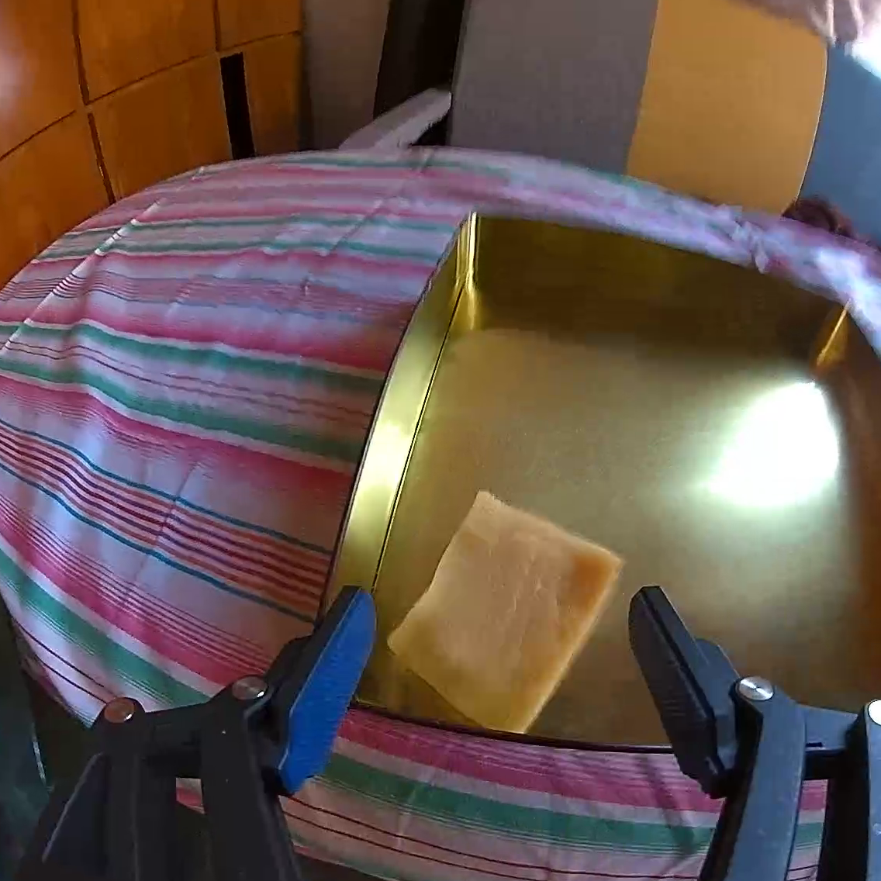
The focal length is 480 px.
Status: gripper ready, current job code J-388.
1. Which one is closer up, the thing located at (x=512, y=614) or the striped tablecloth located at (x=163, y=389)?
the thing located at (x=512, y=614)
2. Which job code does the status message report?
J-388
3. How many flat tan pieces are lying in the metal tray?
There is one flat tan piece in the tray.
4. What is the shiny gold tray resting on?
A striped cloth
5. Determine the physical width of the thing located at (x=512, y=614). [cm]
5.4 centimeters
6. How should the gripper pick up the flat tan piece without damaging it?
Grip it lightly by its opposite edges and lift it slowly.
